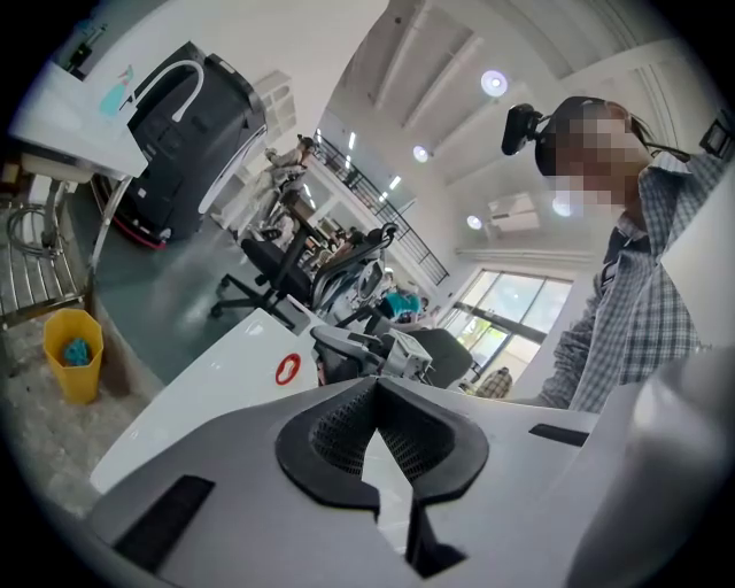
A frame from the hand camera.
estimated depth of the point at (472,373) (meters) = 3.20
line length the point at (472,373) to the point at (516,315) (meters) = 2.17
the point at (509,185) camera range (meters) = 4.00
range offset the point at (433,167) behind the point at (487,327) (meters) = 1.03
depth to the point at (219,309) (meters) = 0.78
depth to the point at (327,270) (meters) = 0.98
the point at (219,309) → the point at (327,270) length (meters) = 0.66
